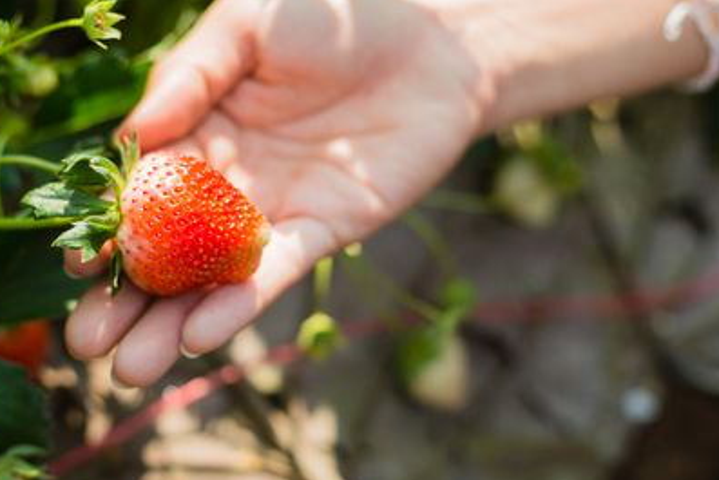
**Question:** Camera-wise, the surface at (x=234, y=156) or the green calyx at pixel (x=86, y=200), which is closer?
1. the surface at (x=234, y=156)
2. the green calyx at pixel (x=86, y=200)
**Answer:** 2.

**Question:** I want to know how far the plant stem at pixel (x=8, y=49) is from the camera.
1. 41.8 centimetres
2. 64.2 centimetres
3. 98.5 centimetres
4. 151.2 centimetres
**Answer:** 1.

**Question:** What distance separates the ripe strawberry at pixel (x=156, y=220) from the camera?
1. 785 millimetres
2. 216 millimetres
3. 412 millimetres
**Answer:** 3.

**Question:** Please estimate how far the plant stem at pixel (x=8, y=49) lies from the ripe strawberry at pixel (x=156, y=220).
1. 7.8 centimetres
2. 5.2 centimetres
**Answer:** 2.

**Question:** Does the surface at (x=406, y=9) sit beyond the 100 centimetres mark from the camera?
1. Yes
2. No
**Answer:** 2.

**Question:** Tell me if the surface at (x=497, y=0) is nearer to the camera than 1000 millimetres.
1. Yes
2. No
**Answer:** 1.

